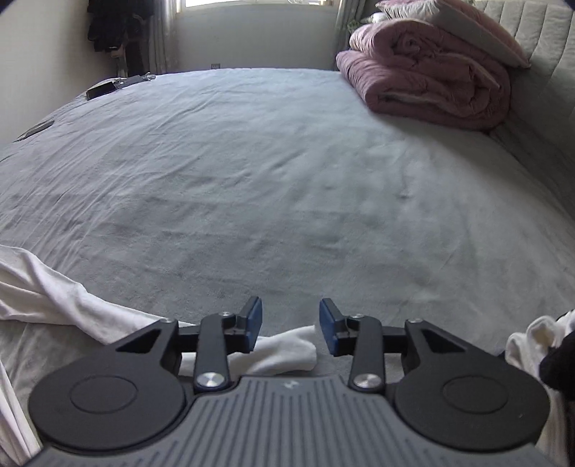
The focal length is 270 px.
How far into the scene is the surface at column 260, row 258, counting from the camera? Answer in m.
Approximately 0.269 m.
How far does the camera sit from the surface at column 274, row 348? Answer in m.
Somewhere near 0.168 m.
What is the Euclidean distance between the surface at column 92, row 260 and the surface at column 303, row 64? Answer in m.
About 2.278 m, straight-line.
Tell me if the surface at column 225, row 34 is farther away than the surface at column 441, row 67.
yep
